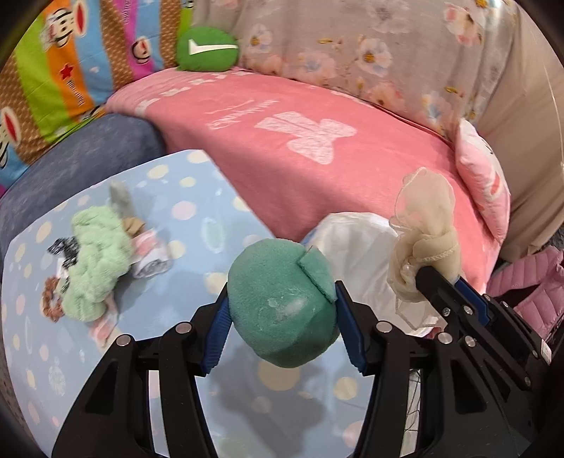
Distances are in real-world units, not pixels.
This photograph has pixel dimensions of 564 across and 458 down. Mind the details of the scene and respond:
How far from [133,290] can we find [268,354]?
267 mm

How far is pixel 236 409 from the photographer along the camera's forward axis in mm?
189

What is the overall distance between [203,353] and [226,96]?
785 mm

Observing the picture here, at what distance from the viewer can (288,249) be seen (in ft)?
0.368

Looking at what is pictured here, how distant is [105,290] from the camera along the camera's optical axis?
188 millimetres

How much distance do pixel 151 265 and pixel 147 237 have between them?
0.126ft

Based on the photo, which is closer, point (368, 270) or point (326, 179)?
point (326, 179)

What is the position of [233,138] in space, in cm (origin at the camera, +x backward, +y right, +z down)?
(-47.3, -11.6, -21.2)

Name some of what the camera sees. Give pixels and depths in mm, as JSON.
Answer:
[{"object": "glossy pale blue dotted table", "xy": [197, 197], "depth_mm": 391}, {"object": "rounded sponge", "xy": [282, 306], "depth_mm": 95}]

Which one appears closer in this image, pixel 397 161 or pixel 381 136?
pixel 397 161

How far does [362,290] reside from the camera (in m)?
0.463

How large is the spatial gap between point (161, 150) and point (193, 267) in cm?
61.5

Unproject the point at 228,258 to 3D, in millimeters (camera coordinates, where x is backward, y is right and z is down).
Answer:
(-321, -82, 45)

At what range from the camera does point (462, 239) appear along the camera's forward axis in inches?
14.95

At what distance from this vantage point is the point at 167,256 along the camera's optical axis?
275 millimetres

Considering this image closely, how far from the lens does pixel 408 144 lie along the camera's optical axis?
61.5 centimetres

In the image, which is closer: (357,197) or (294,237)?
(357,197)

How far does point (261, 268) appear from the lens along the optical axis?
0.340 ft
